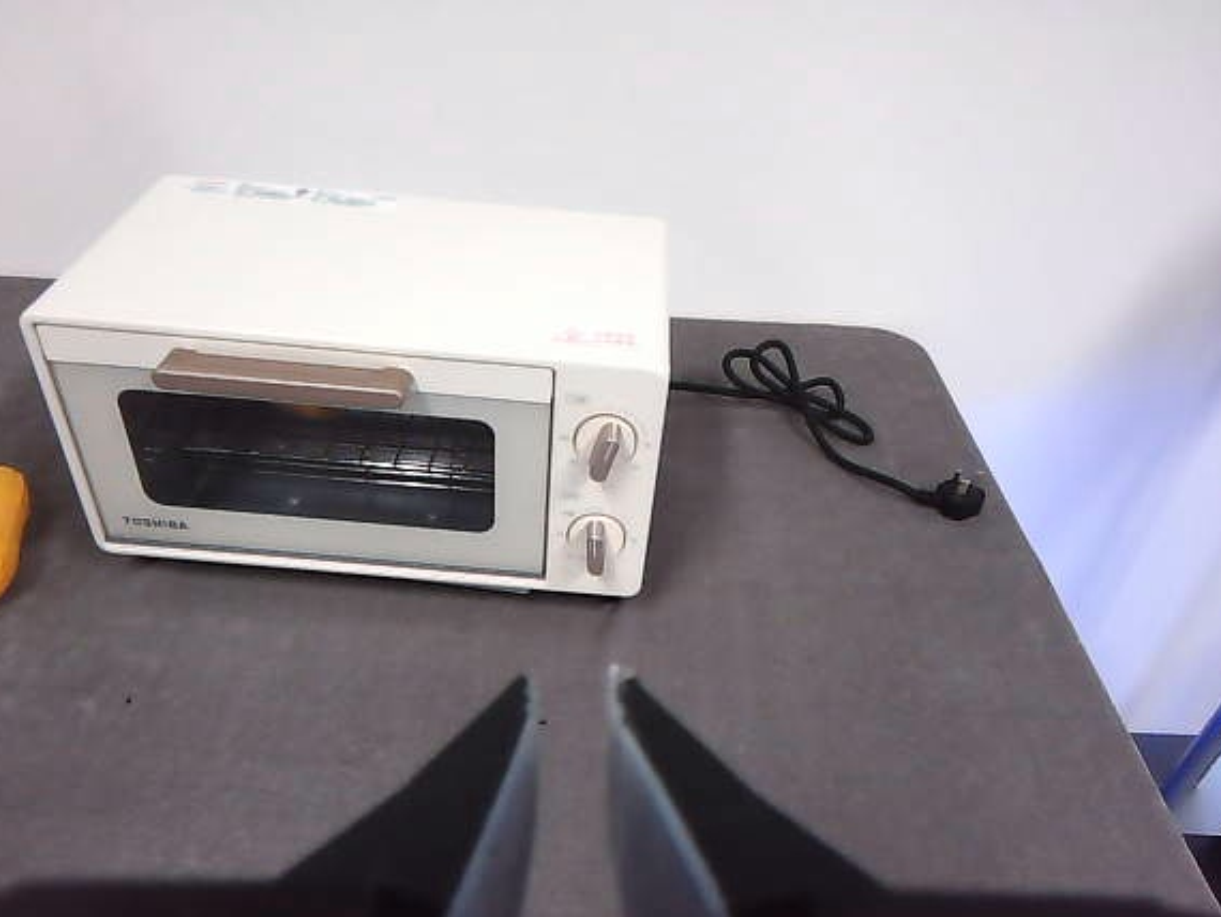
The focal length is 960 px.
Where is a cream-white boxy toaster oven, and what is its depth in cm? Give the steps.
Position in the image: (298, 376)
Edges: (31, 354), (663, 410)
Size in pixels = sqrt((663 - 31)**2 + (410 - 354)**2) = 634 px
Real size ~ 35.8 cm
Distance = focal length * real size / size in pixels = 960 * 35.8 / 634 = 54.2 cm
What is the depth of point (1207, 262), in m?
0.999
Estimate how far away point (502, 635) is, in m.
0.650
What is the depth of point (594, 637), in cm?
65.6
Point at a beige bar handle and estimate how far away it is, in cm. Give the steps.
Position in the image: (189, 373)
Edges: (157, 368), (405, 392)
Size in pixels = sqrt((405 - 157)**2 + (392 - 368)**2) = 249 px
Real size ~ 13.5 cm
Distance = focal length * real size / size in pixels = 960 * 13.5 / 249 = 52.0 cm
